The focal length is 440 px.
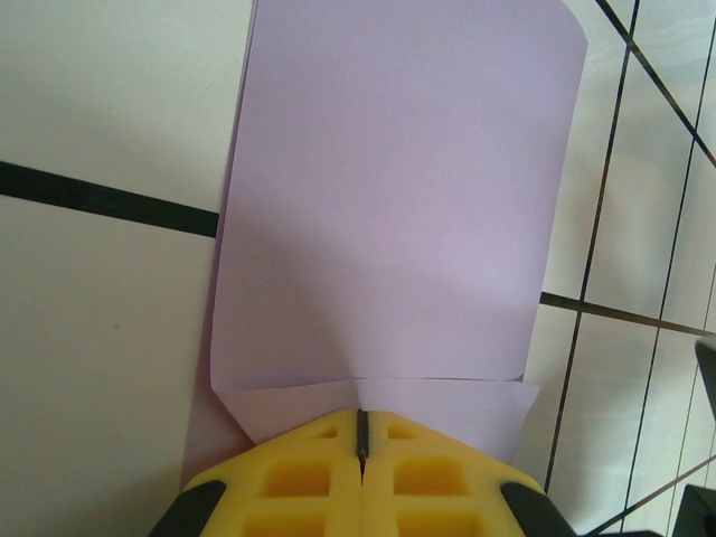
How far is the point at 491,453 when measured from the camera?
13.3 cm

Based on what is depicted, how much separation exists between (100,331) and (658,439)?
0.297m

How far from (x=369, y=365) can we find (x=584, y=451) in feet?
0.451

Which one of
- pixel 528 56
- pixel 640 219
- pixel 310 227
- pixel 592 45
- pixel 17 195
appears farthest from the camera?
pixel 640 219

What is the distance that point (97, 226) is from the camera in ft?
0.198

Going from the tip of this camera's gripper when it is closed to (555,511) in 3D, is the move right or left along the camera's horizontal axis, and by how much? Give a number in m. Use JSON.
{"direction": "right", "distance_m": 0.025}

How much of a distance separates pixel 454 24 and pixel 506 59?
0.072ft

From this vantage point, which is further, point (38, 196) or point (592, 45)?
point (592, 45)

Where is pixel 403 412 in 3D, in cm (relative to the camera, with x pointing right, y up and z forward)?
(1.1, -3.4, 10.5)

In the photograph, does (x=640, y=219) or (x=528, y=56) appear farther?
(x=640, y=219)

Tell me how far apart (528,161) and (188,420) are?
111mm

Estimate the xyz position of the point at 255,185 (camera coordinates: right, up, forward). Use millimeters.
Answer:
(-17, 14, 74)

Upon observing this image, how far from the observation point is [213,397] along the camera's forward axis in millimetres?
74

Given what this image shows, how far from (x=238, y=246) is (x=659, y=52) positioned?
0.667 feet

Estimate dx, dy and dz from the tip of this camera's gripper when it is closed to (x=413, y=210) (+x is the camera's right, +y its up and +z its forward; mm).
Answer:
(11, 48, 6)

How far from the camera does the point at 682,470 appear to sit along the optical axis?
301mm

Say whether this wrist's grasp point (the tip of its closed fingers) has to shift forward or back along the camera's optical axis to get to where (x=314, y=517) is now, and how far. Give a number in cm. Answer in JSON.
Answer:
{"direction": "back", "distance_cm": 3.6}

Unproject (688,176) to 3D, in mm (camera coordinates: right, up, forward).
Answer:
(176, 50, 231)

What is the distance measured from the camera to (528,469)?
0.499 ft

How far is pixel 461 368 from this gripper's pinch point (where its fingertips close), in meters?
0.037

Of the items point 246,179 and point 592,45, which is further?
point 592,45

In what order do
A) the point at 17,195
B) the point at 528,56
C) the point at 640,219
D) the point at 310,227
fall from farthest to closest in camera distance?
1. the point at 640,219
2. the point at 528,56
3. the point at 310,227
4. the point at 17,195

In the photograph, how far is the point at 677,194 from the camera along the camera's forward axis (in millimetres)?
222

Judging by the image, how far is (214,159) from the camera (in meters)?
0.069

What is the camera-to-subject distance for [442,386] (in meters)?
0.113

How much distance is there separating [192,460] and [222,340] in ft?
0.067

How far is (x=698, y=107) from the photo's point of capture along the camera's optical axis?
0.227m
